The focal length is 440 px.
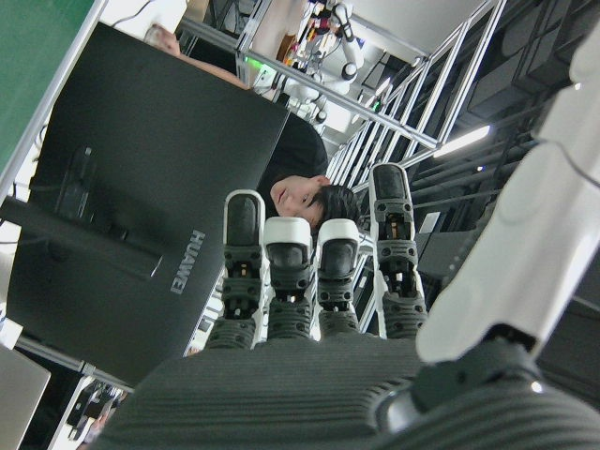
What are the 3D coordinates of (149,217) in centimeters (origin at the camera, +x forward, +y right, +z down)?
(63.8, -22.3, -1.5)

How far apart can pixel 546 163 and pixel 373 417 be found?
0.169ft

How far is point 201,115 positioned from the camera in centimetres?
59.5

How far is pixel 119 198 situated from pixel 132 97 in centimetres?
14.6

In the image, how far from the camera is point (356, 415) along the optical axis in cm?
7.5

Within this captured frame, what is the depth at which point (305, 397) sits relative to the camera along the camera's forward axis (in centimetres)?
7.9

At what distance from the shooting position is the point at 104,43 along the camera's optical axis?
0.59m

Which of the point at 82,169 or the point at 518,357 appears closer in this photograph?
the point at 518,357

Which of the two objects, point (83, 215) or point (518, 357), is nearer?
point (518, 357)

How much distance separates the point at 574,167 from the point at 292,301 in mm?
145

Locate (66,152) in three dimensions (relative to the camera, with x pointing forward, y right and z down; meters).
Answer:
(0.637, -0.345, -0.111)

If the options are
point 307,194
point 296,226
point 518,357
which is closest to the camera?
point 518,357

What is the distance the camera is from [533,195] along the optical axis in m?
0.07

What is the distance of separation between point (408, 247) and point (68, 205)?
2.023 ft

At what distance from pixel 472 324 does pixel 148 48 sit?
2.047 feet

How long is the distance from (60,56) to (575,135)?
297 millimetres

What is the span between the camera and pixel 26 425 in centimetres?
77.3

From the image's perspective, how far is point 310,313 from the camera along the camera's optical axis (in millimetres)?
198

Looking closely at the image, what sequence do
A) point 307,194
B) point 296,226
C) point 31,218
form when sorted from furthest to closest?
1. point 307,194
2. point 31,218
3. point 296,226

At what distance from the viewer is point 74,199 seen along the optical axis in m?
0.65

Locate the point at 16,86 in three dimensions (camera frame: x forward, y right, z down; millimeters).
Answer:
(243, -160, -80)

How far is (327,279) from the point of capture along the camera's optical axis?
0.21 metres
